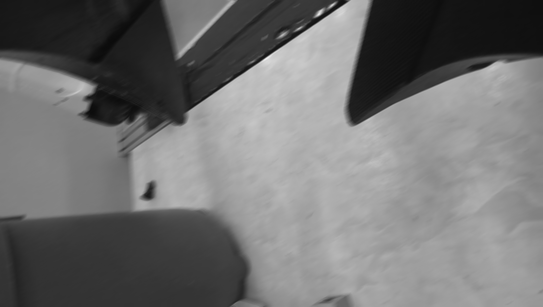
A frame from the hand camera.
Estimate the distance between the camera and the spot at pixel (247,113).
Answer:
The spot at pixel (247,113) is at a depth of 0.428 meters.
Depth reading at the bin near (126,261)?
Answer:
Looking through the camera, the bin near (126,261) is about 0.298 meters away.
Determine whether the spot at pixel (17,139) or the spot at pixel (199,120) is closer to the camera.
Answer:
Looking at the spot at pixel (17,139) and the spot at pixel (199,120), the camera sits closer to the spot at pixel (199,120).
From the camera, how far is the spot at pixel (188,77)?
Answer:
The z-distance from the camera to the spot at pixel (188,77) is 0.551 meters.
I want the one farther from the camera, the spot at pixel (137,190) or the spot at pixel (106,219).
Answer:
Between the spot at pixel (137,190) and the spot at pixel (106,219), the one lying at greater depth is the spot at pixel (137,190).
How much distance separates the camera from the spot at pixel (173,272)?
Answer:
The camera's distance to the spot at pixel (173,272) comes out to 0.327 meters.
